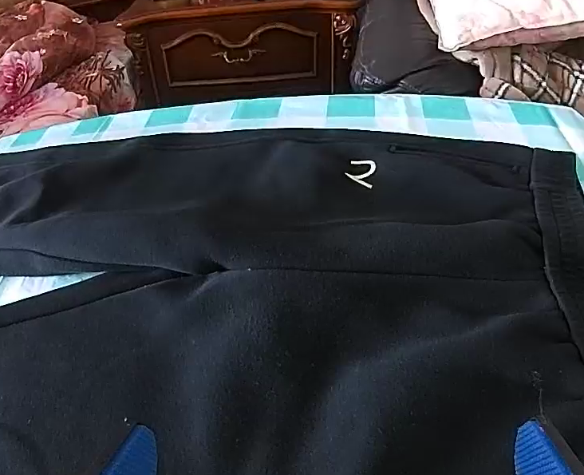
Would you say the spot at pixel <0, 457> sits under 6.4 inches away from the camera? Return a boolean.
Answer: false
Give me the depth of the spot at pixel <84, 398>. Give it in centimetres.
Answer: 30.4 centimetres
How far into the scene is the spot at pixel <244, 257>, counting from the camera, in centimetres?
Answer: 35.1 centimetres
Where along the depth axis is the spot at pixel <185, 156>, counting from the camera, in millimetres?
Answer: 504 millimetres
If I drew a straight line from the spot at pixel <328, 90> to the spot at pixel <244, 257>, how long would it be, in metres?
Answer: 0.910 metres
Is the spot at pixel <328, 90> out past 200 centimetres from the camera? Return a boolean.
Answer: false
